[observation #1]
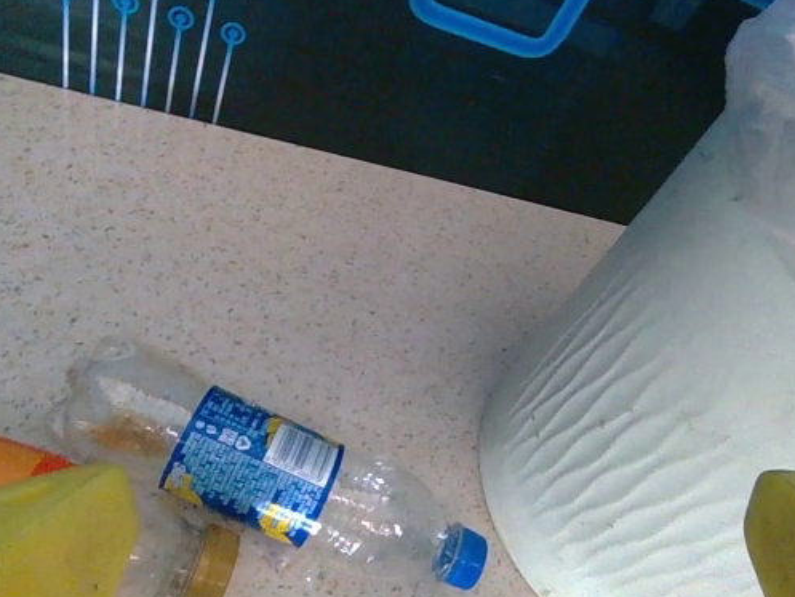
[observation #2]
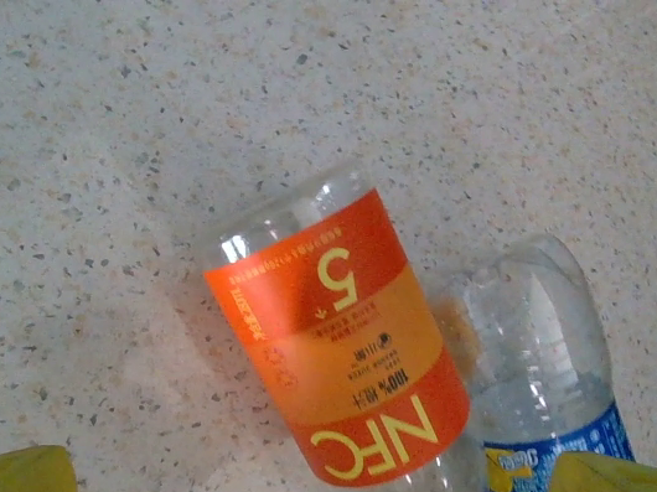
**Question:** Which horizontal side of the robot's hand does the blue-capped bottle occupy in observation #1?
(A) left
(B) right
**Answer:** A

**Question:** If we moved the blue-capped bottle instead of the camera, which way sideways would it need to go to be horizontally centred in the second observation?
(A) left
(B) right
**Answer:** A

